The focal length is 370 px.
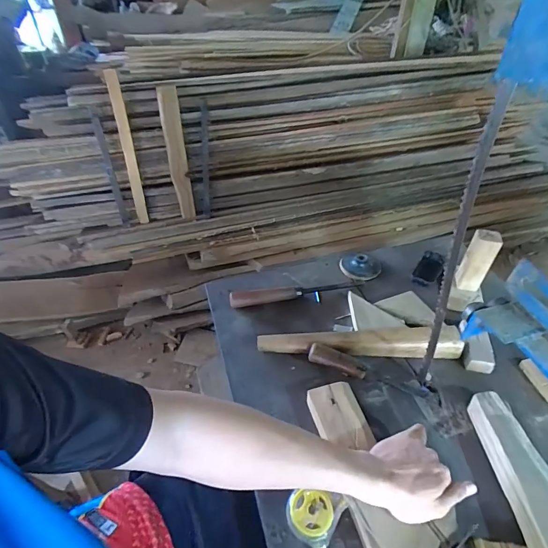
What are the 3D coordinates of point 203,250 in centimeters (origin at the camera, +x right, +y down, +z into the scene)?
(-29.9, -9.8, 159.1)

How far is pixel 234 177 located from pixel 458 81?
116.4 centimetres

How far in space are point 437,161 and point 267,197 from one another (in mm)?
814

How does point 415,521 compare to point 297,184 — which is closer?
point 415,521

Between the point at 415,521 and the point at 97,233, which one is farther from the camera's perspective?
the point at 97,233

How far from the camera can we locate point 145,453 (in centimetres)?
35.0

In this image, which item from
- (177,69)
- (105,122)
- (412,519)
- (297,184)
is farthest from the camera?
(177,69)

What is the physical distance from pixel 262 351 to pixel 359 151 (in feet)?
4.298

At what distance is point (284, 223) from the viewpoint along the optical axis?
167.8 cm

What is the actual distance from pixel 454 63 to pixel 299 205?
95.6 centimetres

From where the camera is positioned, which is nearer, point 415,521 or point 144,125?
point 415,521

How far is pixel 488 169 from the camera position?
1.857m

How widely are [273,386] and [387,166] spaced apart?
141.3cm

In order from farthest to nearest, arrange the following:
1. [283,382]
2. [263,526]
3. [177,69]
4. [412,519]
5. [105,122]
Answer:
[177,69] > [105,122] > [283,382] > [263,526] > [412,519]

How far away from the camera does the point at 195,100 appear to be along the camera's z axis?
1.561 meters

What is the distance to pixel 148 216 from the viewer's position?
1617 millimetres

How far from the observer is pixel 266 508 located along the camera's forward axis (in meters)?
0.509

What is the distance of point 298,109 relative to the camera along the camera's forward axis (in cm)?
163.9

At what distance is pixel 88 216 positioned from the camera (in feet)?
5.213

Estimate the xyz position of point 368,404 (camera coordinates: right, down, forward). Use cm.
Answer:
(15.9, 21.9, 62.8)

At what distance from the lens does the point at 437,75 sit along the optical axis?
1710 millimetres

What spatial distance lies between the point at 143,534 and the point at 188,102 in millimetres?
1509

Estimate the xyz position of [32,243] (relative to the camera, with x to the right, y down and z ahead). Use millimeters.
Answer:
(-1088, -136, 1687)
